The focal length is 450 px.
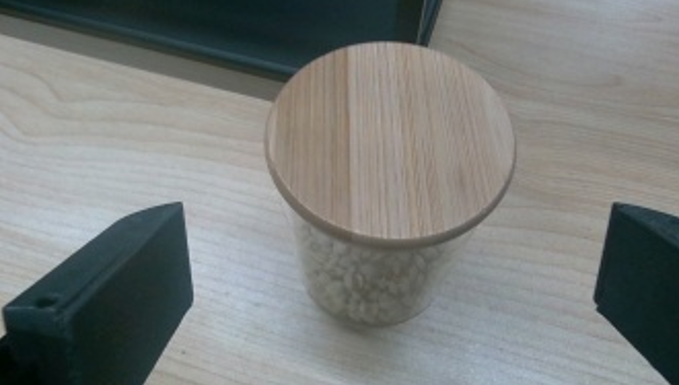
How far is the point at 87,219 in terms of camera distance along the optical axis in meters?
0.205

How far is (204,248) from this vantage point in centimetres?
19.6

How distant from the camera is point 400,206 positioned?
10.8 cm

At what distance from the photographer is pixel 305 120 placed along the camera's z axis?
0.121m

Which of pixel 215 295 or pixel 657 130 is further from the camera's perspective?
pixel 657 130

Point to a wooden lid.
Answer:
(387, 138)

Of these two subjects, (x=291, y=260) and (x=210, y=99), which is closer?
(x=291, y=260)

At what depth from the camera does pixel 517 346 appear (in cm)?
17.4

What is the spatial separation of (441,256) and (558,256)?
0.096 m

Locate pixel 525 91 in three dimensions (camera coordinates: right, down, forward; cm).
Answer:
(10.1, -5.5, 23.9)

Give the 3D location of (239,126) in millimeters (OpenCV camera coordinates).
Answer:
(-51, -34, 230)

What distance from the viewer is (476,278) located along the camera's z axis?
188 mm

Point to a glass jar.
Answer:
(385, 198)

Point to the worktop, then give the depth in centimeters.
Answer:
[73,116], 23.5 centimeters

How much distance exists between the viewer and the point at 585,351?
172 millimetres

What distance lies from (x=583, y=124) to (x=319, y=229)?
0.599 feet

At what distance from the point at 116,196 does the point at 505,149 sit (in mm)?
175

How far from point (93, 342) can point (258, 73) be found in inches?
7.57

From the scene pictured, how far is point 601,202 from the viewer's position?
20.4 cm

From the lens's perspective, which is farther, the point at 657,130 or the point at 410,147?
the point at 657,130
